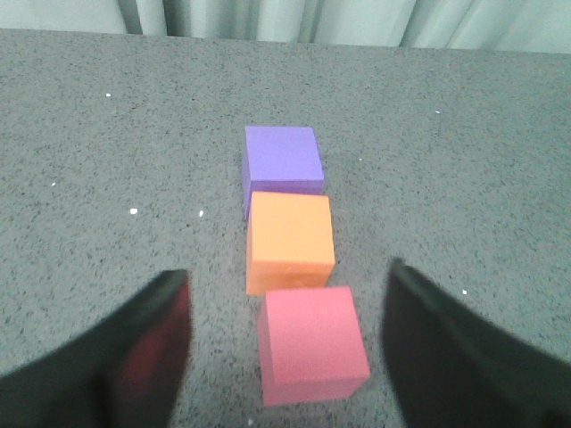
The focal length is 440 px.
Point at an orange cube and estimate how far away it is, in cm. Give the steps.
Pixel: (290, 254)
Endpoints: (247, 243), (333, 243)
Size in pixels = 333 − 247 = 86 px
Physical size ≈ 6.1 cm
Distance = focal length × physical size / size in pixels = 440 × 6.1 / 86 = 31.2 cm
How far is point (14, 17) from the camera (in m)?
0.50
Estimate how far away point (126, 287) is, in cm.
33.8
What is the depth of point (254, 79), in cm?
50.9
